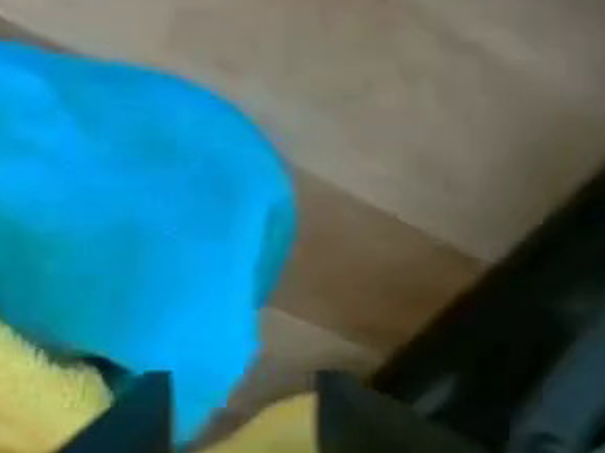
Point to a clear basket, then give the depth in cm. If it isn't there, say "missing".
missing

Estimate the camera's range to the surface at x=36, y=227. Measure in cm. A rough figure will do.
16

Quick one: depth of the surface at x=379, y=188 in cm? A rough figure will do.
17

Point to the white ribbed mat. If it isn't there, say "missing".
missing

